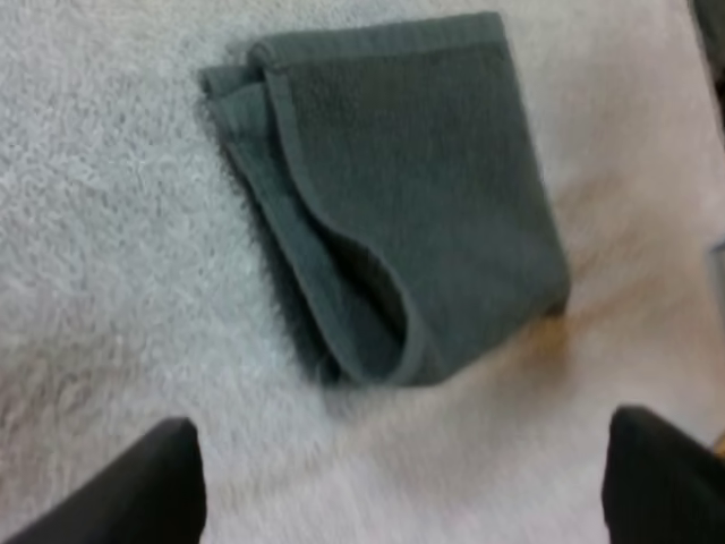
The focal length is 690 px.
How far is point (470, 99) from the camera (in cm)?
31.8
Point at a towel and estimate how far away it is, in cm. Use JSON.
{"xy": [378, 141], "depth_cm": 28.3}
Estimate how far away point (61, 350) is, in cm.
20.5
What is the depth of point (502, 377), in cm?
33.5
